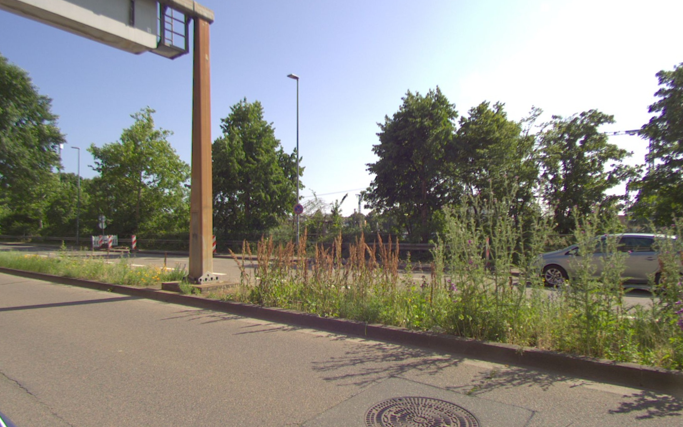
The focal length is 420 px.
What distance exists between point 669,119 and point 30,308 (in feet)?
67.2

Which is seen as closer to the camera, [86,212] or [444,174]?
[444,174]

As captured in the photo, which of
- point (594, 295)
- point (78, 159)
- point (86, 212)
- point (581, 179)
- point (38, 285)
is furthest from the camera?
point (86, 212)

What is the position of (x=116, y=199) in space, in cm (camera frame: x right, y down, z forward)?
(-2298, -142, 4207)

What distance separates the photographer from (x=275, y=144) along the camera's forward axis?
31148 millimetres

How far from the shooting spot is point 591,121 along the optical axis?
18976mm

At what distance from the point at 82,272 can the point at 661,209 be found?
21.2 m

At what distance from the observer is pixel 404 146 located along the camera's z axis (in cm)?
2279

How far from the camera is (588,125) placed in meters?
17.8

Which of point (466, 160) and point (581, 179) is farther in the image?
point (466, 160)

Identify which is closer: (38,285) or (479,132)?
(38,285)

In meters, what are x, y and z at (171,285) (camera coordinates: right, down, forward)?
(-3.75, 1.53, 9.08)

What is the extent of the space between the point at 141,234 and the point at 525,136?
1260 inches

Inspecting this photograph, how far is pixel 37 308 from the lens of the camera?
7.59 metres

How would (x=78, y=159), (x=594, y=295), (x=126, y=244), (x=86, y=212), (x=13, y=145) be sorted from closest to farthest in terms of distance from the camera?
(x=594, y=295), (x=13, y=145), (x=126, y=244), (x=78, y=159), (x=86, y=212)

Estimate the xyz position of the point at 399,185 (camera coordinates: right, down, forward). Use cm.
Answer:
(311, -144, 2258)

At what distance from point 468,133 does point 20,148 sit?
28025 mm

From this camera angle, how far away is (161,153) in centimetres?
4058

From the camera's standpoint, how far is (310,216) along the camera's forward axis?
3063cm

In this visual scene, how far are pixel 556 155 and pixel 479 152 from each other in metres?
3.07

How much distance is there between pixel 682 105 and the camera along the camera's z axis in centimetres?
1600

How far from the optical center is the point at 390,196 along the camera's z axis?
2371 cm

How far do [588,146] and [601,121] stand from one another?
118 centimetres
